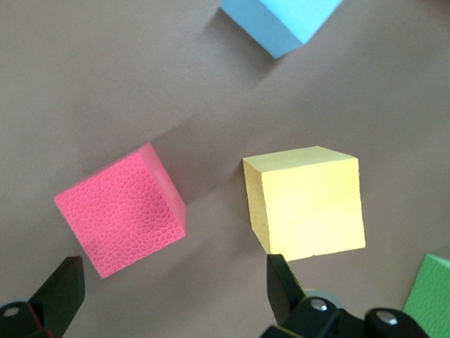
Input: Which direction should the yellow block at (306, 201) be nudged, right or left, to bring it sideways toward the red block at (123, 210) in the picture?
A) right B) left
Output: B
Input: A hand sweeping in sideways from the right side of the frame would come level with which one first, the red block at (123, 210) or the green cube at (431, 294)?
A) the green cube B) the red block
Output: A
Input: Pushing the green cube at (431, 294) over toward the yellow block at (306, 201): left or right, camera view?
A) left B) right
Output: A
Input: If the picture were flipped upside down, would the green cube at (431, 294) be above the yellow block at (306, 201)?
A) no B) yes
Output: B
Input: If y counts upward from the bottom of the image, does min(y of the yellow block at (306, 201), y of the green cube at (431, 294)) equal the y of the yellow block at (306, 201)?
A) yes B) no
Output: B
